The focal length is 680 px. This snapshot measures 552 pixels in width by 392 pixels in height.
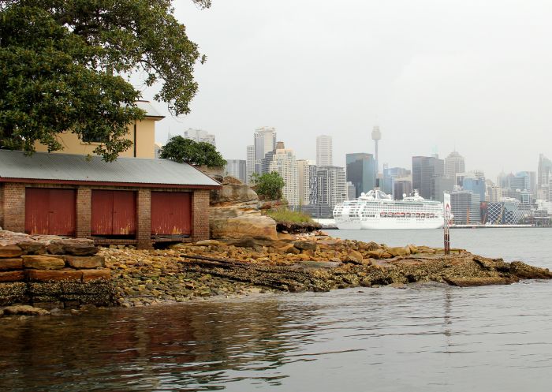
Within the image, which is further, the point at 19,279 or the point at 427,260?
the point at 427,260

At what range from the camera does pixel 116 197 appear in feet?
97.9

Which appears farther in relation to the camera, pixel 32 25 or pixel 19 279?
pixel 32 25

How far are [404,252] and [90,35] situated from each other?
18.3 meters

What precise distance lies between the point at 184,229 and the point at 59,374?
20.9 meters

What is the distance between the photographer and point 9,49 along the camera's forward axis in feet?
90.1

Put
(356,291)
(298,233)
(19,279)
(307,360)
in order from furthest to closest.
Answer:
1. (298,233)
2. (356,291)
3. (19,279)
4. (307,360)

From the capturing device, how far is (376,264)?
1126 inches

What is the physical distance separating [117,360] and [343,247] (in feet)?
73.8

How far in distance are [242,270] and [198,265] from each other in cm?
173

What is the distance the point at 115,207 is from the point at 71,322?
1400cm

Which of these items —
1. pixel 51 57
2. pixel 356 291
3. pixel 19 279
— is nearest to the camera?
pixel 19 279

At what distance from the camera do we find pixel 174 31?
32344mm

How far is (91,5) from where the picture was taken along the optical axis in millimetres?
30219

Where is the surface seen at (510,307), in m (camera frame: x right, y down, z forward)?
(6.69, 3.17, 19.27)

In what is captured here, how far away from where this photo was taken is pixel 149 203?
30.4 meters

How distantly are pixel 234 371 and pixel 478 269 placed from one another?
19244mm

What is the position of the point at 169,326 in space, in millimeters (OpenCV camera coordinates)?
(-2452, 2986, 15508)

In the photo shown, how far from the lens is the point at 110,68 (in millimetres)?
29750

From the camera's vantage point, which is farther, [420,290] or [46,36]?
[46,36]

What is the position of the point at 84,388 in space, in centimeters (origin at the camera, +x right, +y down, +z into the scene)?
(-279, 281, 987)

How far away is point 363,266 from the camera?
2795 centimetres

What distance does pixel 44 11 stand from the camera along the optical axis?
28.6m
